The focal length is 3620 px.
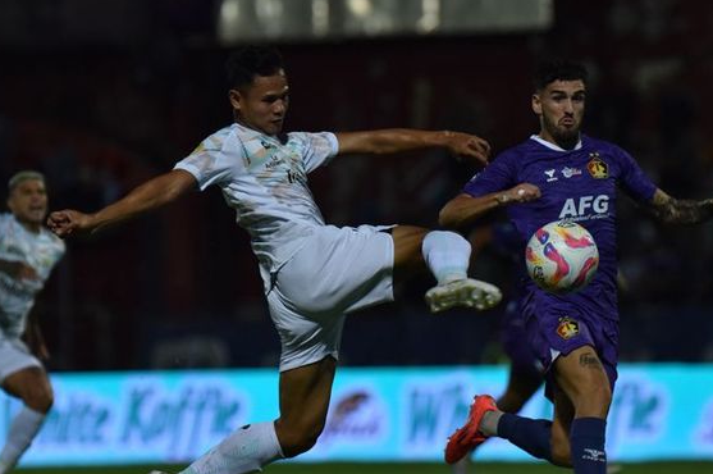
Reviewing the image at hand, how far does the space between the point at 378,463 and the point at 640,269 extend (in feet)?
24.4

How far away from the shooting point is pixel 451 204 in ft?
56.8

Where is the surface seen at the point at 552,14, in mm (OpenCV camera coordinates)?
(2889, -3276, 53424)

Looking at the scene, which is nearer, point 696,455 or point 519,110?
point 696,455

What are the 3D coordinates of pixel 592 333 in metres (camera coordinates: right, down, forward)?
(1.17, 0.48, 17.97)

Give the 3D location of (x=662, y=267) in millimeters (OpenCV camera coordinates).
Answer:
(3573, 351, 42279)

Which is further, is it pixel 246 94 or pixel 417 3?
pixel 417 3

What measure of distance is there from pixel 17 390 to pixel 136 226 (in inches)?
1061

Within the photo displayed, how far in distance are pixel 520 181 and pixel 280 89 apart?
160cm

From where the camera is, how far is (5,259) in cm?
2576

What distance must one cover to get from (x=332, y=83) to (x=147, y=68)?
2.90 m

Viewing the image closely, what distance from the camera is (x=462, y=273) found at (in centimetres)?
1540

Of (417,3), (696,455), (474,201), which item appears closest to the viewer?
(474,201)

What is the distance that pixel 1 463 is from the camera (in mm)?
25895

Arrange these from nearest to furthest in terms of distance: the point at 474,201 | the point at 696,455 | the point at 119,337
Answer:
the point at 474,201 → the point at 696,455 → the point at 119,337

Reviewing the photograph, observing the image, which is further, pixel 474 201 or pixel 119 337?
pixel 119 337

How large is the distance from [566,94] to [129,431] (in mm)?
20070

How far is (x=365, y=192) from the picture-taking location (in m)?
53.4

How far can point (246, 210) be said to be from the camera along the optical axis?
1694 centimetres

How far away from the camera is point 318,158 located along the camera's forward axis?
17473 millimetres

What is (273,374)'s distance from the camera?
3754 cm

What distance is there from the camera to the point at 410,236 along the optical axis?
54.6 feet

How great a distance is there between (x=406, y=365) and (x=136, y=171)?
52.2 ft
